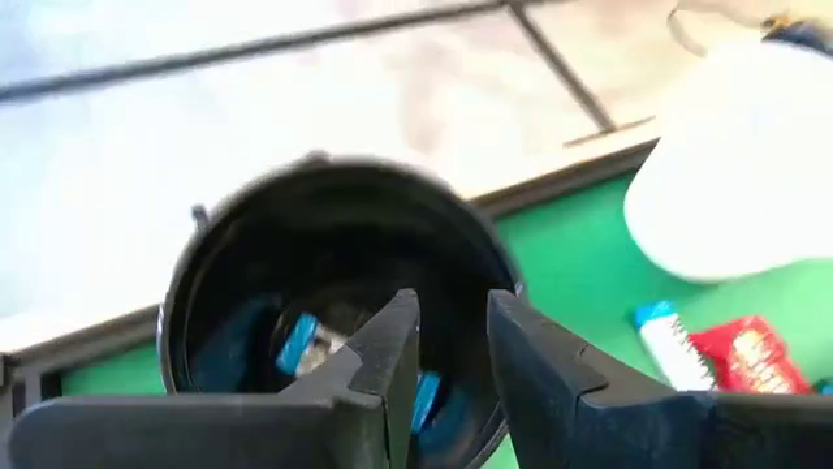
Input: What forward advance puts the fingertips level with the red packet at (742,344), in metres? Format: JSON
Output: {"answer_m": 0.159}
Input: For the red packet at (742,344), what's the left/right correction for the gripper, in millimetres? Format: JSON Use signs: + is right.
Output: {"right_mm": 221}
